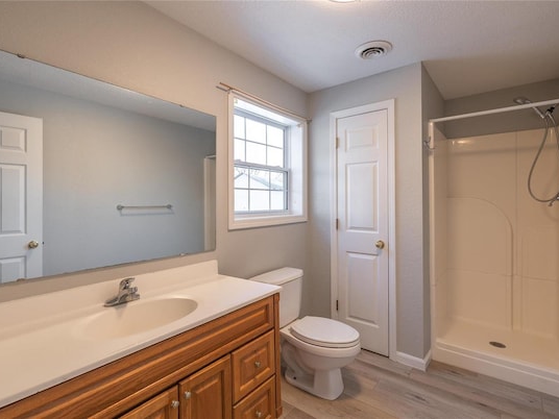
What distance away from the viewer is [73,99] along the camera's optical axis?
3.97ft

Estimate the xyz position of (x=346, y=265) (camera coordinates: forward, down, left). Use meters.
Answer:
(2.46, 0.49, -0.59)

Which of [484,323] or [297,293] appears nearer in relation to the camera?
[297,293]

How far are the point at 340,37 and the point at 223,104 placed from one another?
2.79 ft

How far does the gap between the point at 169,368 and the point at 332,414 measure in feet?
3.83

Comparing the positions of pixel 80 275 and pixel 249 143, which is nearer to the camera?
pixel 80 275

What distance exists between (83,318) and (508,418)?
2307 mm

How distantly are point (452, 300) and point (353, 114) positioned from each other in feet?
6.85

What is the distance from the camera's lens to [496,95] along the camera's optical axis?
256 cm

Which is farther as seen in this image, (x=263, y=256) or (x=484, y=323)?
(x=484, y=323)

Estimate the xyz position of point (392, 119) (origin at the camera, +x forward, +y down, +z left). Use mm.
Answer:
(2189, -706, -886)

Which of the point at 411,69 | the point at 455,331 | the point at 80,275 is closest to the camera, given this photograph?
the point at 80,275

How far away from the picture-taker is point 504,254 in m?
2.58

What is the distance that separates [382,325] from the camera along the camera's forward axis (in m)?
2.29

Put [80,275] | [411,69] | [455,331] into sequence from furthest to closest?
[455,331] → [411,69] → [80,275]

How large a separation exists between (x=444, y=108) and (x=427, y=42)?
3.98ft

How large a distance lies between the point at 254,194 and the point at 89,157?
4.08ft

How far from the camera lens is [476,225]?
2691 mm

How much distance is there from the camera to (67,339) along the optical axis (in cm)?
96

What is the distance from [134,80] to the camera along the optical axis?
1.40 metres

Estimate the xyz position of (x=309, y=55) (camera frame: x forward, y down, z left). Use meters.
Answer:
(1.98, -1.09, -0.21)

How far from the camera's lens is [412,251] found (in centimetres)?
214

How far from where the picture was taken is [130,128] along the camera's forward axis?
1.41 m
